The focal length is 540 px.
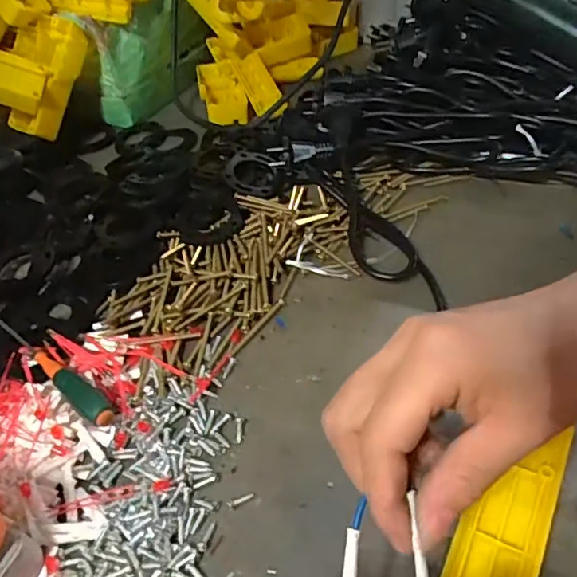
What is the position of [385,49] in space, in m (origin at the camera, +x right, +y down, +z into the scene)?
(0.099, -0.244, 0.548)

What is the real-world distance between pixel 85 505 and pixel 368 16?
70.9cm

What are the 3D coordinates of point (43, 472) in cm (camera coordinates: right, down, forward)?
(-13.4, 10.0, 30.1)

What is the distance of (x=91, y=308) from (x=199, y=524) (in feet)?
0.63

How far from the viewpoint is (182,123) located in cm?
58.3

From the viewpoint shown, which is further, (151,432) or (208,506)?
(151,432)

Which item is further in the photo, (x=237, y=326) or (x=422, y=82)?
(x=422, y=82)

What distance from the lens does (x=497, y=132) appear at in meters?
0.46

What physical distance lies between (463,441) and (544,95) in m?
0.39

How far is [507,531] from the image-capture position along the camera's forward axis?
231mm

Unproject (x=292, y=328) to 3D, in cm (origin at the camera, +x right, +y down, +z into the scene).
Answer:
(0.3, 2.7, 36.5)

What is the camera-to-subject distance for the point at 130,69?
1.880 feet

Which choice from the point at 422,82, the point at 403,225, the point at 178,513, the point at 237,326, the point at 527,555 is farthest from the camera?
the point at 422,82

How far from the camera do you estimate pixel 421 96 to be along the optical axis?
47.7cm

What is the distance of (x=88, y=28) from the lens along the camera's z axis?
0.54 metres

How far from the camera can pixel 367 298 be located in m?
0.37

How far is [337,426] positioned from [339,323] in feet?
0.53

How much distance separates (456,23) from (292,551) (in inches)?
19.35

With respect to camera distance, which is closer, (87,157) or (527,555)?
(527,555)

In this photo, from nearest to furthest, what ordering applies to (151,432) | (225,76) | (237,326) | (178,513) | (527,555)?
(527,555) < (178,513) < (151,432) < (237,326) < (225,76)

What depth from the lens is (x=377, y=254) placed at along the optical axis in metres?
0.41

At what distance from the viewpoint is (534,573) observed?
0.22 metres

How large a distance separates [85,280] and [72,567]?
0.21 meters
